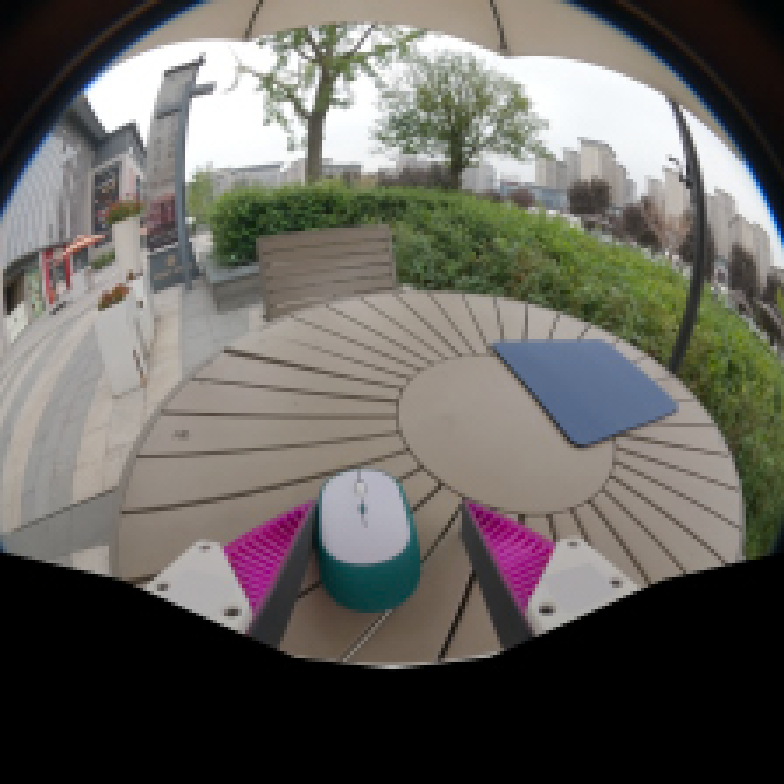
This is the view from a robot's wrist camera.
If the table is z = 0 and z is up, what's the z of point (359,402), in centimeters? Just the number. 0.0
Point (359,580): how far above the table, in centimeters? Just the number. 4.2
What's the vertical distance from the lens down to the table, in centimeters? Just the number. 18.4
